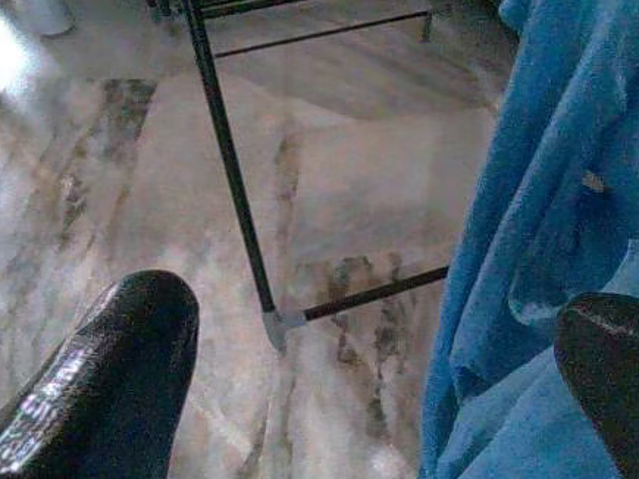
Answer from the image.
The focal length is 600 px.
Which has the larger depth value, the spot at pixel (203, 241) or the spot at pixel (215, 376)?
Options: the spot at pixel (215, 376) | the spot at pixel (203, 241)
Answer:
the spot at pixel (203, 241)
Could you estimate how far the spot at pixel (341, 143) is from the camera?
Options: 2619 millimetres | 1083 millimetres | 1684 millimetres
Answer:
1083 millimetres
From this vantage point, how far off is the spot at pixel (359, 199)?
Options: 1004 millimetres | 503 millimetres
Answer:
1004 millimetres
Say which is nearer to the lens: the spot at pixel (46, 279) or the spot at pixel (99, 75).
Options: the spot at pixel (99, 75) | the spot at pixel (46, 279)
Answer:
the spot at pixel (46, 279)
Less than 600 millimetres between the lens and the spot at pixel (204, 454)?
Options: No | Yes
Answer:
No
